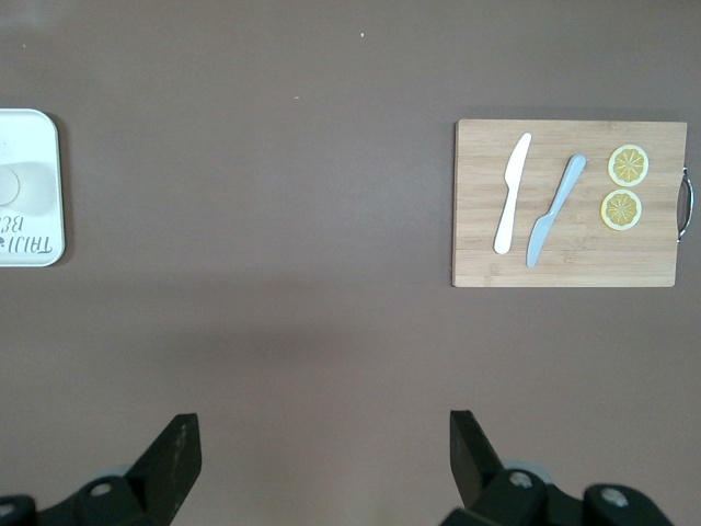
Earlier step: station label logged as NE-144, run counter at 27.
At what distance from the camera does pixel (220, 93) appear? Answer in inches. 23.5
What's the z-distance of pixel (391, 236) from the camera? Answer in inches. 24.4
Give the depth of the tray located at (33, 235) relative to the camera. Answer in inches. 23.9
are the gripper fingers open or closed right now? They're open, with a wide gap between them.
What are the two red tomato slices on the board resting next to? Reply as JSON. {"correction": "the slices are yellow lemon, not red tomato", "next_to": "two knives"}
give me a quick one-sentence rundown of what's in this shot A wooden cutting board with two knives and two lemon slices lies on a grey-brown surface, with a white lettered item cut off at the left edge and black gripper fingers at the bottom.
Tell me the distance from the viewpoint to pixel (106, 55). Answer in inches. 23.2
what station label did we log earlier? NE-144
